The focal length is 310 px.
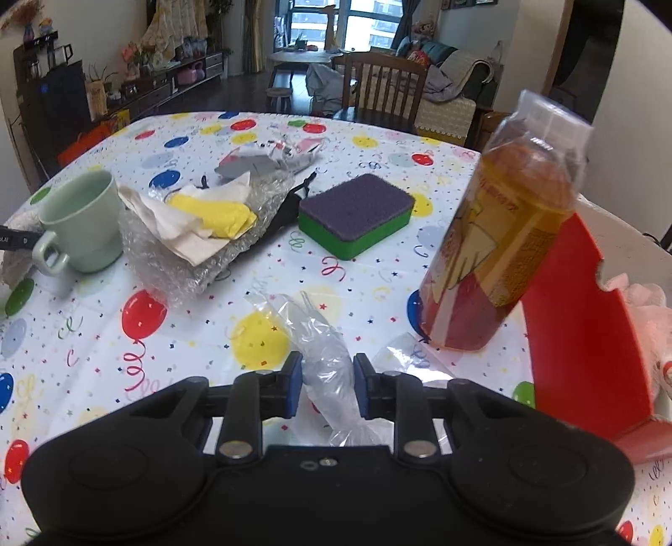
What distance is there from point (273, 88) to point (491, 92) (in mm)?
2010

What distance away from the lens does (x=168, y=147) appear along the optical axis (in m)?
0.41

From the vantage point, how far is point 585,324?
6.21 inches

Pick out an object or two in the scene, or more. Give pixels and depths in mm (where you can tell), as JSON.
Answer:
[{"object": "wrapped amber bottle", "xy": [500, 235], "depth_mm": 145}, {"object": "yellow cloth", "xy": [214, 216], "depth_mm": 227}, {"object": "clear plastic bag", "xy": [326, 361]}]

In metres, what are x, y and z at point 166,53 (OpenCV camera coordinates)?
(-1.720, -2.442, 2.269)

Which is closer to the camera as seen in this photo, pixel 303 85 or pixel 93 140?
pixel 93 140

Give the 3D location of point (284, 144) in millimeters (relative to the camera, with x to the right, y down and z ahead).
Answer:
(-58, -175, 358)

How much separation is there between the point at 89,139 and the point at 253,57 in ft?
9.86

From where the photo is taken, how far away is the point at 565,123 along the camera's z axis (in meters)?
0.10

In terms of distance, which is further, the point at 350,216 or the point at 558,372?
the point at 350,216

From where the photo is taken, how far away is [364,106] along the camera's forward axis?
1.51 m

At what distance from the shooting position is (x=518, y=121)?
4.66 inches

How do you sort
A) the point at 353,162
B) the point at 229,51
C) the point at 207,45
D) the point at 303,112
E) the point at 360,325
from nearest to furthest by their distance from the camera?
the point at 360,325 < the point at 353,162 < the point at 303,112 < the point at 207,45 < the point at 229,51

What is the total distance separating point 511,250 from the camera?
0.479ft

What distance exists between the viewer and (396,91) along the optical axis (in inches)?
55.85

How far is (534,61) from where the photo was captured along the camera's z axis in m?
1.18

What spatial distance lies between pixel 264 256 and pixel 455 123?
1.72m

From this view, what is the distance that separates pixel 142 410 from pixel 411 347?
187 mm
